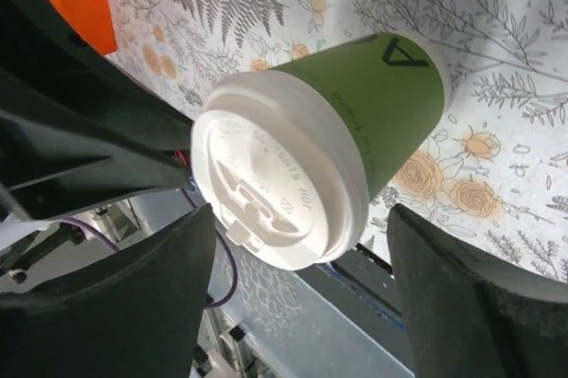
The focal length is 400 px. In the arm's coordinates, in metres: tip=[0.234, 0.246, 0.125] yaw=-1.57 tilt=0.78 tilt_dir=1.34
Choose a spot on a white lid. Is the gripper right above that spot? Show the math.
White lid: pixel (278, 166)
Going straight down, the gripper lands at: (387, 143)
Error right in the image: about -0.012 m
Error up in the image: about 0.014 m (as if seen from straight overhead; perspective puts the point's pixel below the landing spot)
Image right, in the arm's axes = (cos(yaw), sin(yaw)) = (cos(-1.57), sin(-1.57)) = (0.001, -1.000)
Image up, in the arm's axes = (-sin(yaw), cos(yaw)) = (1.000, 0.001)
Move = error right * image right + error up * image up = -0.012 * (0.001, -1.000) + 0.014 * (1.000, 0.001) = (0.014, 0.012) m
Target = tip + move = (0.234, 0.246) + (0.014, 0.012) = (0.248, 0.258) m
Length of the move = sqrt(0.014^2 + 0.012^2) = 0.018 m
Lined up (within 0.02 m)? 0.018 < 0.02, so yes
